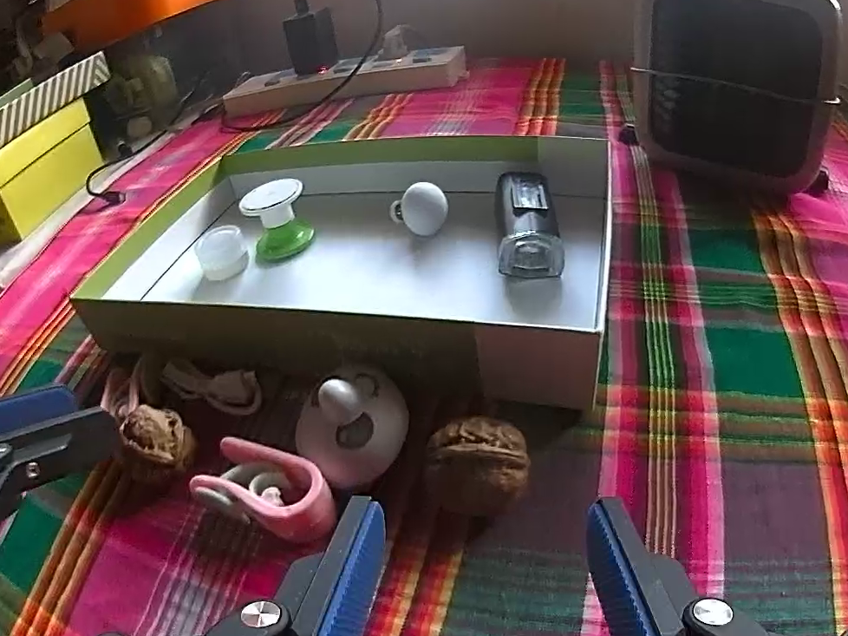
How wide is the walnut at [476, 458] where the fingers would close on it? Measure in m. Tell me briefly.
Width-wise, the walnut at [476, 458] comes in at 0.029 m.
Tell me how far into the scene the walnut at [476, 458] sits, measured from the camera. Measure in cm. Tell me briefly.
The z-distance from the camera to the walnut at [476, 458] is 14.2 cm.
